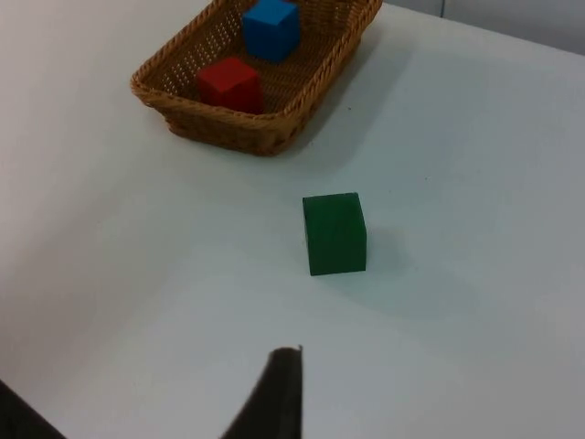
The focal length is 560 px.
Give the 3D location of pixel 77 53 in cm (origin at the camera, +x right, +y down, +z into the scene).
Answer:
(-28.6, -24.3, 75.0)

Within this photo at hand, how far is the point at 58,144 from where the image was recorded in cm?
62.6

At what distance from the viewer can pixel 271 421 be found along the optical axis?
8.6 centimetres

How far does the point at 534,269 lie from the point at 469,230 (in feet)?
0.211

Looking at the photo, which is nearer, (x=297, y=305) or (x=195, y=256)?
(x=297, y=305)

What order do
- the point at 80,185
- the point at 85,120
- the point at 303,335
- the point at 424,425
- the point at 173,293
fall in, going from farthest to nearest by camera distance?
the point at 85,120, the point at 80,185, the point at 173,293, the point at 303,335, the point at 424,425

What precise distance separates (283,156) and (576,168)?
0.952 feet

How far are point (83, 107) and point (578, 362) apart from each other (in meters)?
0.580

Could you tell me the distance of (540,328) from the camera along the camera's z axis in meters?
0.440

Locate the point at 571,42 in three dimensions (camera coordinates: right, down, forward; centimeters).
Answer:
(35.3, -24.3, 70.7)

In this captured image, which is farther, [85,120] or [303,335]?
[85,120]

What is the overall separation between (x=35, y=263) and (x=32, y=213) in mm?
68

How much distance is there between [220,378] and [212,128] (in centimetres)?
26.7

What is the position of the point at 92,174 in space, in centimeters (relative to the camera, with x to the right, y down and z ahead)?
(-20.9, -6.4, 59.1)

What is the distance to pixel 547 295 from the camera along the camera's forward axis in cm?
45.8

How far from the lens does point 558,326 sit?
0.440 meters

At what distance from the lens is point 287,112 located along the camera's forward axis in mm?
532

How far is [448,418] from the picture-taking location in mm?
398

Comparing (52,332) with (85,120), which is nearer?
(52,332)

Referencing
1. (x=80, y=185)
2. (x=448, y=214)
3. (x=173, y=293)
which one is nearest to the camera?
(x=173, y=293)

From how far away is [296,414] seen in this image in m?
0.090

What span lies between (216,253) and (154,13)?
1.531 ft

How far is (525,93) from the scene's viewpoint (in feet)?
2.079
